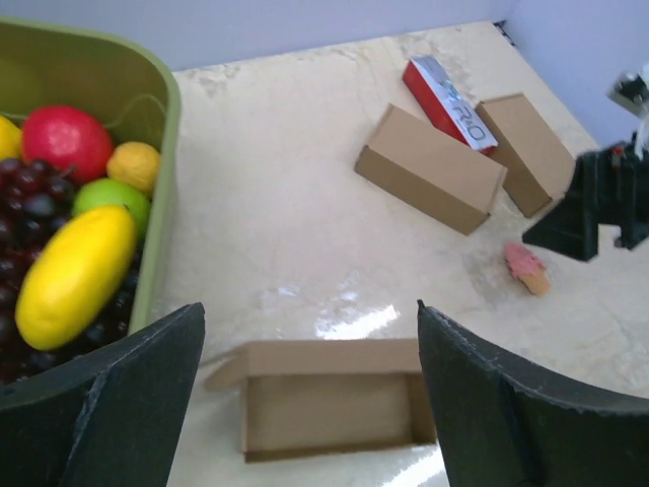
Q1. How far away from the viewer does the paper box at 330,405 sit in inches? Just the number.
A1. 15.8

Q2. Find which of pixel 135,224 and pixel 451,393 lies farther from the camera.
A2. pixel 135,224

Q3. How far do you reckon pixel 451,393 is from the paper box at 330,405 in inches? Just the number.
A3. 12.7

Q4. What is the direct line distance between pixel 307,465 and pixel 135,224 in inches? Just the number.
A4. 10.7

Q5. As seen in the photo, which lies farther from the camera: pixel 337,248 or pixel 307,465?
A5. pixel 337,248

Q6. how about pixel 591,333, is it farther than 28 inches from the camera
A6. no

